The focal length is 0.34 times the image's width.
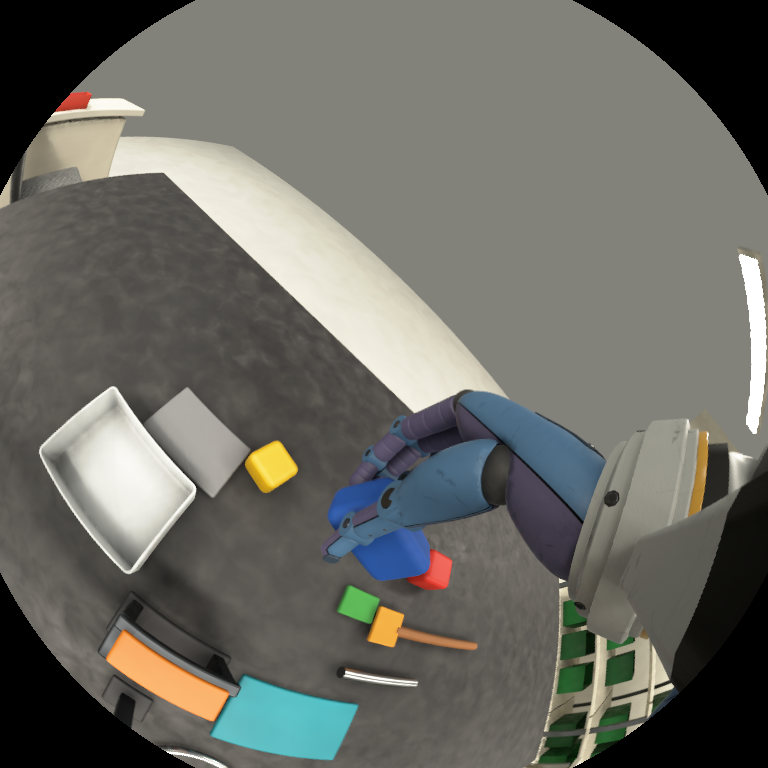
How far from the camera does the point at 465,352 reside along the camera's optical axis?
13.607 feet

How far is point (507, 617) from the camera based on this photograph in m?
0.409

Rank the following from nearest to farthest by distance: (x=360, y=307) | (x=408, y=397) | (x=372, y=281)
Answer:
(x=408, y=397), (x=360, y=307), (x=372, y=281)

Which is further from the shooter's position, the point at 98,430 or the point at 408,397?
the point at 408,397

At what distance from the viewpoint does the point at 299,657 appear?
6.82 inches

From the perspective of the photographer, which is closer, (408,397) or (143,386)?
(143,386)

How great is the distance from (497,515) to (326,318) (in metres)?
1.833

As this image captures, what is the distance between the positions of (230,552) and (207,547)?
0.029m

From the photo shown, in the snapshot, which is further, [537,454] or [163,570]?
[163,570]

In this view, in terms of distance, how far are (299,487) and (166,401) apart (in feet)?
0.733

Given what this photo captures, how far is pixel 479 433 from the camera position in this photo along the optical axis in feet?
0.319

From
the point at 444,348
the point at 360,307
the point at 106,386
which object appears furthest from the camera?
the point at 444,348

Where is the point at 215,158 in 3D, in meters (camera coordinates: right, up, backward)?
(-2.760, 3.694, -2.394)

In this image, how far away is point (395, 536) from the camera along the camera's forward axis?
143mm

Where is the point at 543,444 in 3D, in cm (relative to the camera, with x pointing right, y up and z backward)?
(4.9, -1.9, -6.8)

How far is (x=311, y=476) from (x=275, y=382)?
16.6 centimetres

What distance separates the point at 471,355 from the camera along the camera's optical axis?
431.3 cm

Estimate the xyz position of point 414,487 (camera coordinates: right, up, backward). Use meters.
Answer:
(0.012, -0.042, -0.097)

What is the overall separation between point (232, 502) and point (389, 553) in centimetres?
22.2

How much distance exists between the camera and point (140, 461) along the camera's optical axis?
0.637ft

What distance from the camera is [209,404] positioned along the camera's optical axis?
0.996 ft

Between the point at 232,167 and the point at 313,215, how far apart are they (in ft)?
5.717

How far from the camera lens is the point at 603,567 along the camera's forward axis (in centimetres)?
3.1
